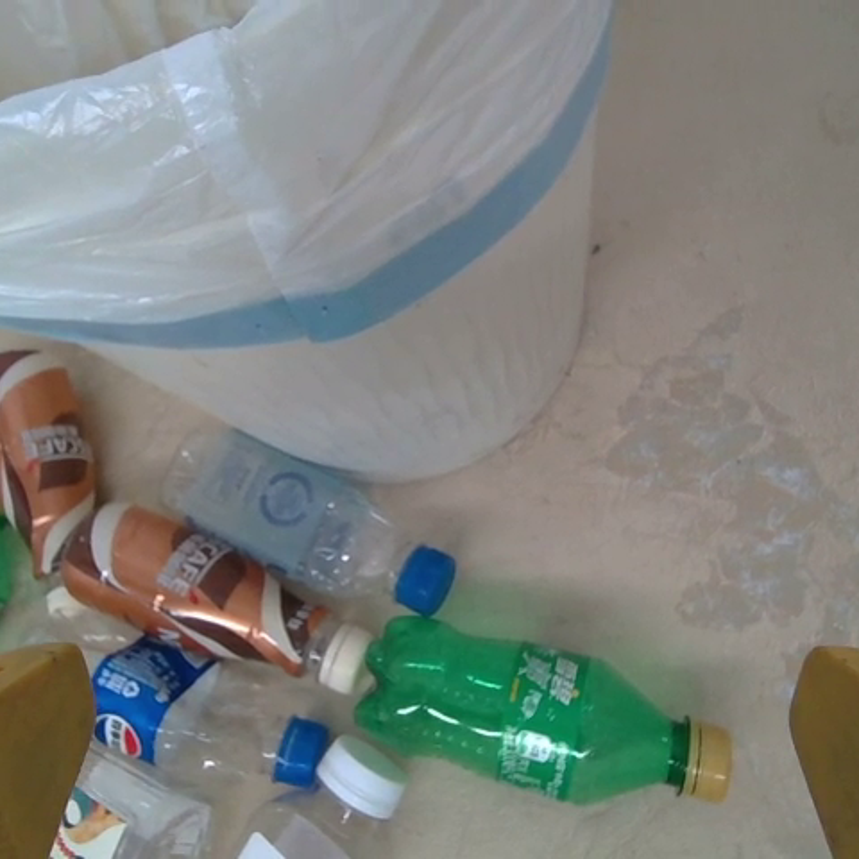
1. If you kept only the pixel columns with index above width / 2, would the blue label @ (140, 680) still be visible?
no
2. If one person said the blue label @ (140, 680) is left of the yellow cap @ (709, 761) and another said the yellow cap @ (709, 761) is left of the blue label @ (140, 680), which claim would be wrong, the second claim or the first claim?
the second claim
